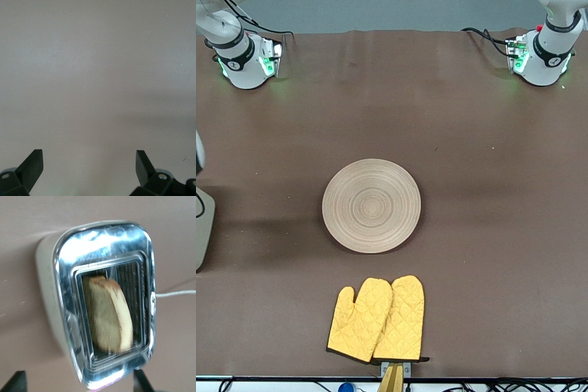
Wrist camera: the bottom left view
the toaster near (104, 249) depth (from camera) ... 233 millimeters
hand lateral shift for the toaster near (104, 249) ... Right: 26 millimeters
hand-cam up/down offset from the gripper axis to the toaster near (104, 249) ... Up: 123 millimeters
